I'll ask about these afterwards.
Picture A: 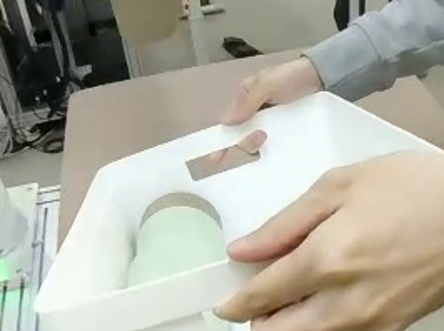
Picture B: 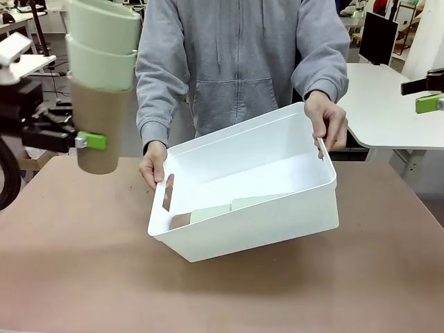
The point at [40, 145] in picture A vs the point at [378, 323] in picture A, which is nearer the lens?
The point at [378, 323] in picture A.
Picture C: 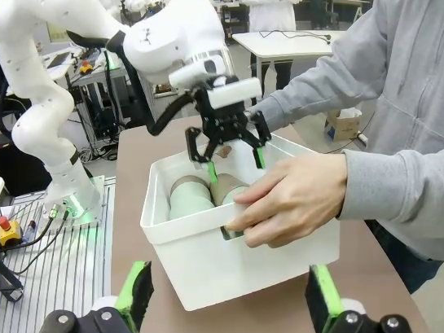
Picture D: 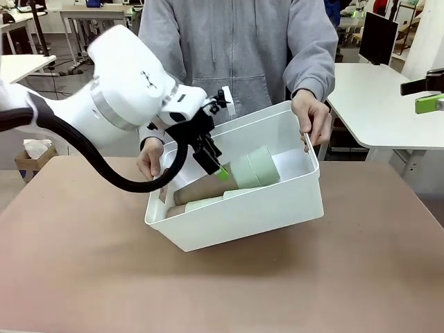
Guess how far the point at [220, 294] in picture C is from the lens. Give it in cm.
~39.8 cm.
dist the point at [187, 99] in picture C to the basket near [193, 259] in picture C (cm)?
~27.4 cm.
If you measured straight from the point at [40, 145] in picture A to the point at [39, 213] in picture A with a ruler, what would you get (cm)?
~153.7 cm.
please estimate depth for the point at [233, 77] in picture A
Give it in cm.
~104.9 cm.
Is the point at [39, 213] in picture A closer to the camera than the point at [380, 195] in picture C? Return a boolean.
False
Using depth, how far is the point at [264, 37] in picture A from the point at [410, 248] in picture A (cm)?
~285.3 cm.
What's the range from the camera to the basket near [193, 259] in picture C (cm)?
~36.5 cm.
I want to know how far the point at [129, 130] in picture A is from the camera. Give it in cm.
~95.9 cm.
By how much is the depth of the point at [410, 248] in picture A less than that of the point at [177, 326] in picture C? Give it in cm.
23.3 cm.
